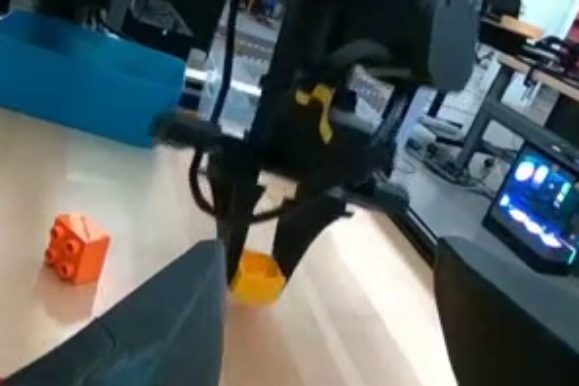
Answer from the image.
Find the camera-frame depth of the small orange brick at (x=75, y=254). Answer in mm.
376 mm.

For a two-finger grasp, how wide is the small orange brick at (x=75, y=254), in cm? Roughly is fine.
3 cm.

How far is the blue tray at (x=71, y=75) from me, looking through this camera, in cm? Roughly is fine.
58 cm.

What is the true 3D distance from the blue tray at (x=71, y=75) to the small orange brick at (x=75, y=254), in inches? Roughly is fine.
10 in.

